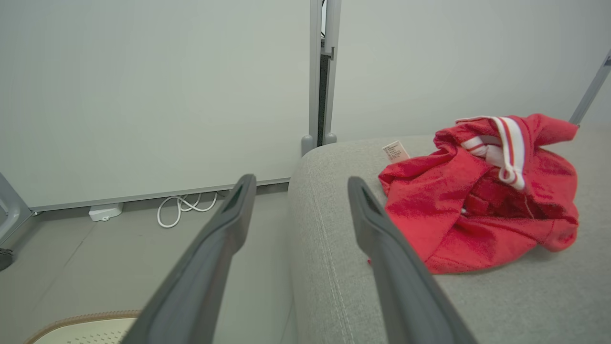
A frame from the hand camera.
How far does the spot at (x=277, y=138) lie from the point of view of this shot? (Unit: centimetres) 74.5 cm
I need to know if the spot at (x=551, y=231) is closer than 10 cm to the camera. Nope
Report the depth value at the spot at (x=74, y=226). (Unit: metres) 0.746 m
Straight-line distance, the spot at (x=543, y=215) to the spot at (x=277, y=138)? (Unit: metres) 0.633 m
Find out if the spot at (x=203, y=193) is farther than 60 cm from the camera Yep
